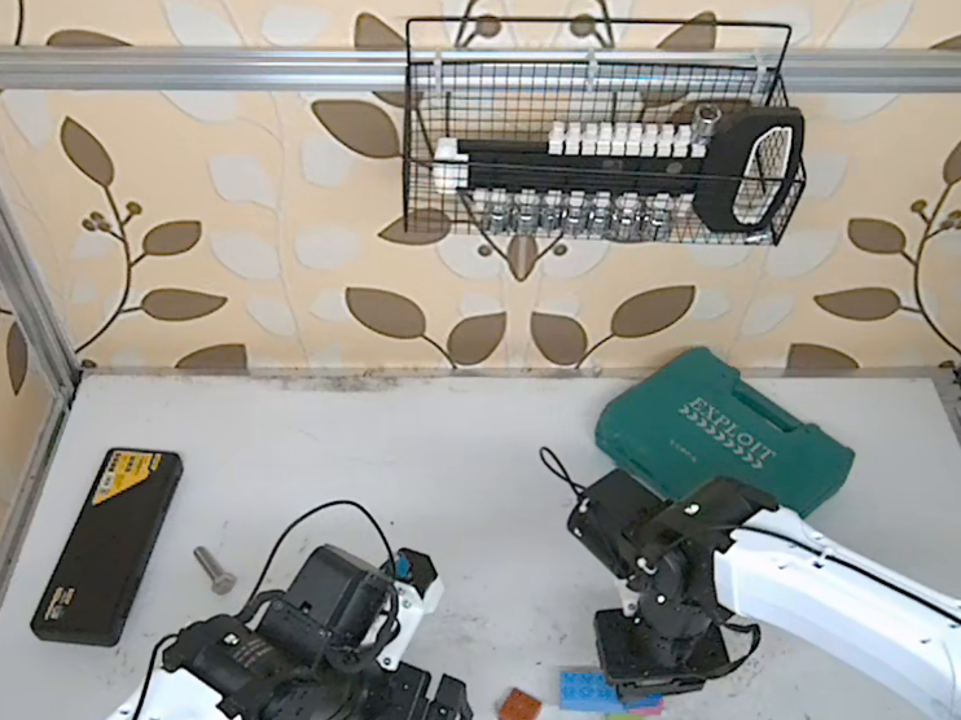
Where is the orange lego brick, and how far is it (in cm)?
(518, 708), 93.0 cm
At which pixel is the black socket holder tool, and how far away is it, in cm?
(741, 168), 84.9 cm
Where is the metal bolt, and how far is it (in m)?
(224, 583), 1.027 m
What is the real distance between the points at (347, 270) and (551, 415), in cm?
30.4
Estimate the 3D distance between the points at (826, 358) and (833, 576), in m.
0.762
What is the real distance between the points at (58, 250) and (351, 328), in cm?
35.6
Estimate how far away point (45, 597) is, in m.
0.998
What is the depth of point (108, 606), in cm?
99.1
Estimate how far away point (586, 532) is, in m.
0.735
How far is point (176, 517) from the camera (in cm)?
112.6
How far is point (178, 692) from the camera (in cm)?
55.1
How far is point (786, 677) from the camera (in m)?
0.963
